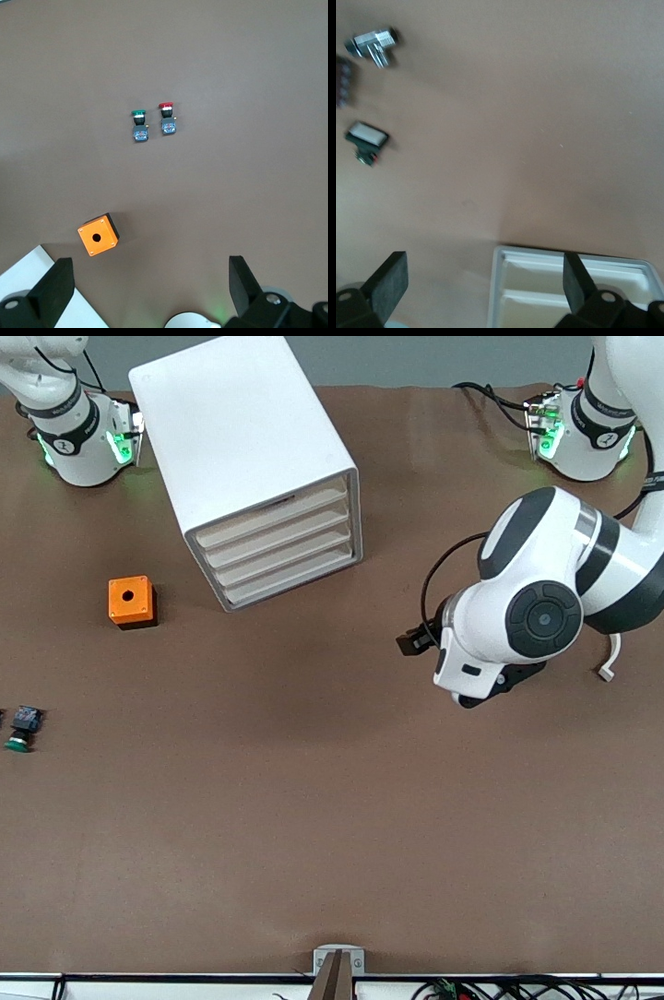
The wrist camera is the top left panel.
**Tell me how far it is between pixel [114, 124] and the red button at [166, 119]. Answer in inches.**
roughly 6 inches

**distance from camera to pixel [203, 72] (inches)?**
roughly 27 inches

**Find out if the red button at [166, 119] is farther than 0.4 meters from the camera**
yes

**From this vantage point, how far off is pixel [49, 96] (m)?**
roughly 0.70 meters

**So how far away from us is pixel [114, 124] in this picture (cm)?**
roughly 71 centimeters

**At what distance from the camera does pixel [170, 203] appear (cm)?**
roughly 72 centimeters

